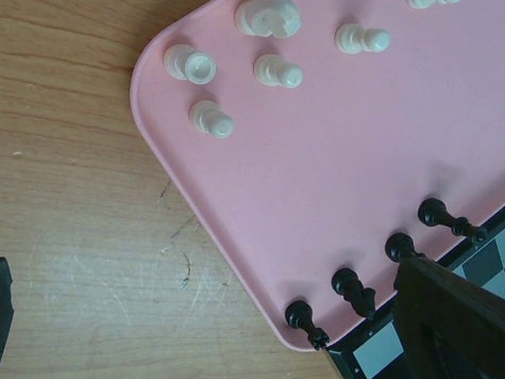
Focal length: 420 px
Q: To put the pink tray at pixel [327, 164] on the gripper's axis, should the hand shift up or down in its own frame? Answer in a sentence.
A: For pointing at the pink tray at pixel [327, 164], the required vertical shift in the gripper frame is down.
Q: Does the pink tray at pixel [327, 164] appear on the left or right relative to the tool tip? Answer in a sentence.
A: Measured against the claw, the pink tray at pixel [327, 164] lies right.
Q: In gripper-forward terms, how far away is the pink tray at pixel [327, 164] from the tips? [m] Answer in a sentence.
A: Measured along the approach axis, the fingertips are short of the pink tray at pixel [327, 164] by 0.138 m.
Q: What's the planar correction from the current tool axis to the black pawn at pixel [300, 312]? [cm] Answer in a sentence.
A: Aligning the claw with the black pawn at pixel [300, 312] in the end effector's frame takes 6.0 cm right and 13.3 cm down.
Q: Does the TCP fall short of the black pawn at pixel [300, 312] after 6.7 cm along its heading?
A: Yes.
